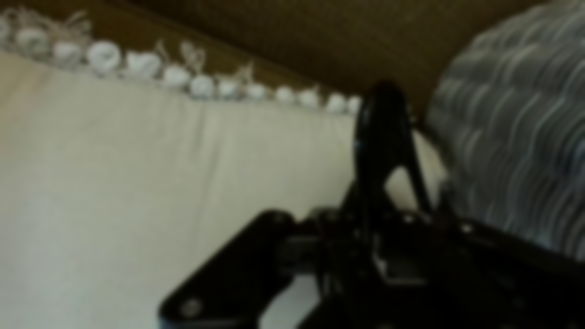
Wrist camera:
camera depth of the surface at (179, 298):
8.7 cm.
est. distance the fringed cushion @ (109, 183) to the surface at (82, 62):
8.0 cm.
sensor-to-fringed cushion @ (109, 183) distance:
16.7 cm.
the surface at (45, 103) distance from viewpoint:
17.5 cm.
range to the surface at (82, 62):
19.9 cm.
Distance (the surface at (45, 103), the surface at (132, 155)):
5.0 cm.
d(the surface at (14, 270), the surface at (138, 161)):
6.7 cm.
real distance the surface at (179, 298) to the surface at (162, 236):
8.8 cm.
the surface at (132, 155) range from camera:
17.6 cm.
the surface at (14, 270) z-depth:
14.8 cm.
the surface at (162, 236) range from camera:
16.8 cm.
